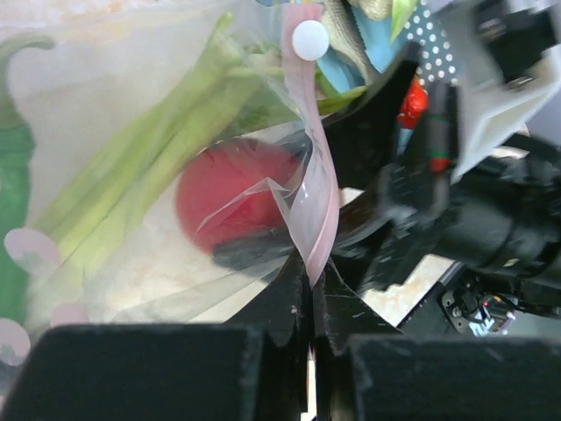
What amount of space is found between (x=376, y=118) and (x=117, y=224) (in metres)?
0.24

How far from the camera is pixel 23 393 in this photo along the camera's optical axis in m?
0.03

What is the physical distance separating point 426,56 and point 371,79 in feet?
0.29

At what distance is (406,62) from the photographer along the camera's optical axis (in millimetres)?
178

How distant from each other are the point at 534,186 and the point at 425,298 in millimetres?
386

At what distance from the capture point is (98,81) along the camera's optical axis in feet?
1.14

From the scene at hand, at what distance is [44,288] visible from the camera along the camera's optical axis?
32.3cm

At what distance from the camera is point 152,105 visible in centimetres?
36.5

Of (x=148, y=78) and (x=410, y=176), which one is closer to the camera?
(x=410, y=176)

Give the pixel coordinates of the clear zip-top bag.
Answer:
(108, 202)

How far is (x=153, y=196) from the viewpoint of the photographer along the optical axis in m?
0.33

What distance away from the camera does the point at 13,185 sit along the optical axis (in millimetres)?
320

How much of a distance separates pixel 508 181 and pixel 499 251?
3.1 centimetres

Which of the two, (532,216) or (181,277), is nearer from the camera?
(532,216)

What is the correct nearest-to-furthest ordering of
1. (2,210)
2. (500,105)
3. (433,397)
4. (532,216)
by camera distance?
1. (433,397)
2. (500,105)
3. (532,216)
4. (2,210)

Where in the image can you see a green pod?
(7, 175)

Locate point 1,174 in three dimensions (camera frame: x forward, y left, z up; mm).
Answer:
(317, 222, 29)

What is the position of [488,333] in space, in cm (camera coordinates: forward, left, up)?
(56.1, -32.3, -19.1)

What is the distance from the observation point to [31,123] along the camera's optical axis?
1.070ft
